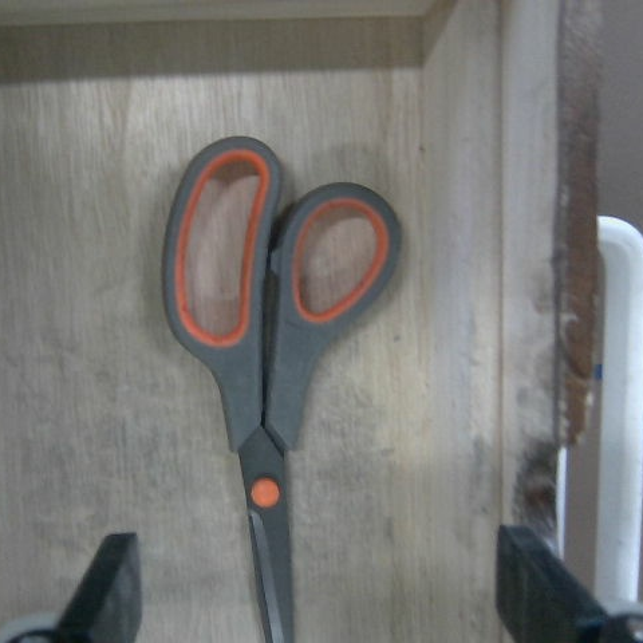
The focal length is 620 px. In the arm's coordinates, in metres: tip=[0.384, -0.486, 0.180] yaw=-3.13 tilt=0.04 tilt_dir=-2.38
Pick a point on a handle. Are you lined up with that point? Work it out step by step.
Handle: pixel (228, 194)
Going straight down, the gripper lands at: (298, 470)
Gap right in the image: about -0.021 m
Gap up in the image: about 0.098 m
Image right, in the arm's axes = (cos(yaw), sin(yaw)) = (cos(-3.13), sin(-3.13)) = (-1.000, -0.012)
Image up, in the arm's axes = (-sin(yaw), cos(yaw)) = (0.012, -1.000)
Move = gap right * image right + gap up * image up = -0.021 * (-1.000, -0.012) + 0.098 * (0.012, -1.000) = (0.022, -0.098) m
Target = tip + move = (0.384, -0.486) + (0.022, -0.098) = (0.406, -0.584) m
Distance to move = sqrt(0.022^2 + (-0.098)^2) = 0.100 m
Lined up (within 0.02 m)? 0.100 >= 0.02, so no
